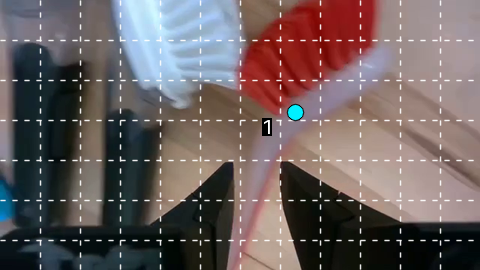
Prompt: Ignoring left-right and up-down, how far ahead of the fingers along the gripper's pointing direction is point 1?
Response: About 35 millimeters along the axis.

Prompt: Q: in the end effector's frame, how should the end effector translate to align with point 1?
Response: Just 20 millimeters to the right and 20 millimeters up.

